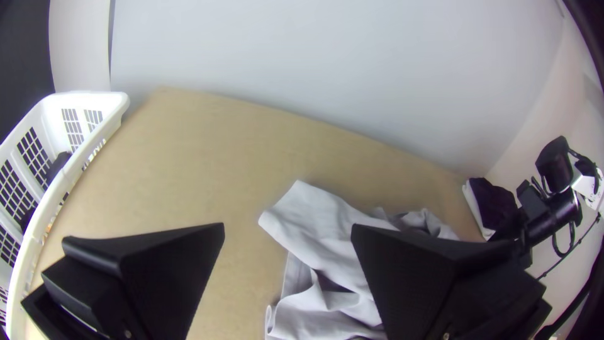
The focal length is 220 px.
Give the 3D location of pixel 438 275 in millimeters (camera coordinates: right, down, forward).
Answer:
(43, 29, 45)

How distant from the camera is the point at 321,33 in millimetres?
506

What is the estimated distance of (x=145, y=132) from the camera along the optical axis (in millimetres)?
317

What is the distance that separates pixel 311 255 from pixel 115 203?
0.259 m

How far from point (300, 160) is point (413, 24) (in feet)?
1.775

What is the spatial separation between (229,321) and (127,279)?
0.184m

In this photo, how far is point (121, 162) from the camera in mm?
260

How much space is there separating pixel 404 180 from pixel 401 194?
2.38 inches

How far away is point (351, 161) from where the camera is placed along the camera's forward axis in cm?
42.6

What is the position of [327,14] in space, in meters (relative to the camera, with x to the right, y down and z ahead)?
(0.110, -0.431, 0.462)

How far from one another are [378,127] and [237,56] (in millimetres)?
528

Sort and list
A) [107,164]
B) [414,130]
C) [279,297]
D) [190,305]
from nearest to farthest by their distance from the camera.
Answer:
[190,305], [279,297], [107,164], [414,130]

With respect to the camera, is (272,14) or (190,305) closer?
(190,305)

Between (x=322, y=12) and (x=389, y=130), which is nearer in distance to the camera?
(x=322, y=12)

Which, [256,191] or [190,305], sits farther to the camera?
[256,191]

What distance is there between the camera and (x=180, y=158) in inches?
11.94

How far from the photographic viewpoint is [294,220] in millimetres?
276

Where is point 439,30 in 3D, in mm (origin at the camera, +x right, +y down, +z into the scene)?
(468, -440, 429)

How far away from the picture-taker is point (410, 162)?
51.4cm

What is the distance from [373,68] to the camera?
1.844 ft

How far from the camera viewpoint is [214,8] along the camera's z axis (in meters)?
0.460

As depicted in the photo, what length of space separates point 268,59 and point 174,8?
35.3 centimetres

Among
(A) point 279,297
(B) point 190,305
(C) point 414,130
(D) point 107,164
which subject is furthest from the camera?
(C) point 414,130
